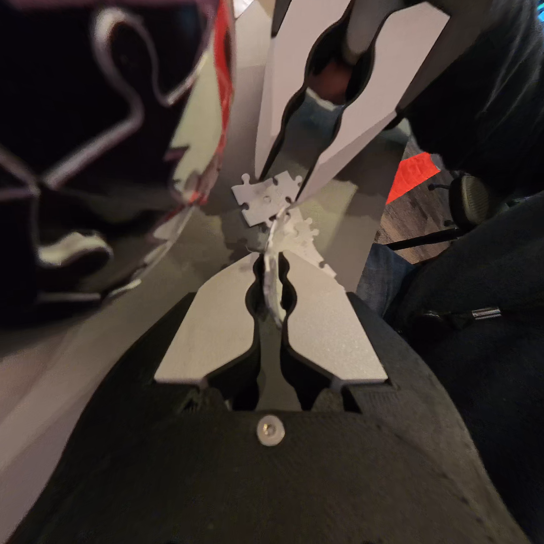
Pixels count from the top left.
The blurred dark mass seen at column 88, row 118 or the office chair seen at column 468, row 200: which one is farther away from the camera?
The office chair.
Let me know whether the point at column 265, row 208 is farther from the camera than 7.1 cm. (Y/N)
Y.
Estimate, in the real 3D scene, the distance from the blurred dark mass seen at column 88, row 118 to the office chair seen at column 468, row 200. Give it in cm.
32.8 cm.
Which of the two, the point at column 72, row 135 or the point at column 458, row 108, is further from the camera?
The point at column 458, row 108.
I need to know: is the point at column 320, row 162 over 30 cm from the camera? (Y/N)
N.
